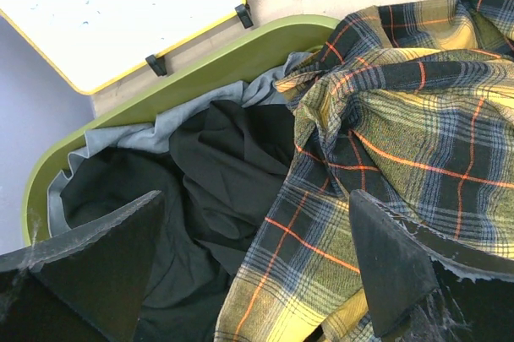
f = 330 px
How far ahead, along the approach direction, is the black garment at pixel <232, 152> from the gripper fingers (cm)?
10.5
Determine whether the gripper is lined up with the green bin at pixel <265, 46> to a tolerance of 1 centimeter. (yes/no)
no
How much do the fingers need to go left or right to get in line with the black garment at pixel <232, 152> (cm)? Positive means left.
+2.8
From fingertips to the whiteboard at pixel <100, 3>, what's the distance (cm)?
41.0
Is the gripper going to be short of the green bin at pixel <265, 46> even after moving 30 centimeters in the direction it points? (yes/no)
no
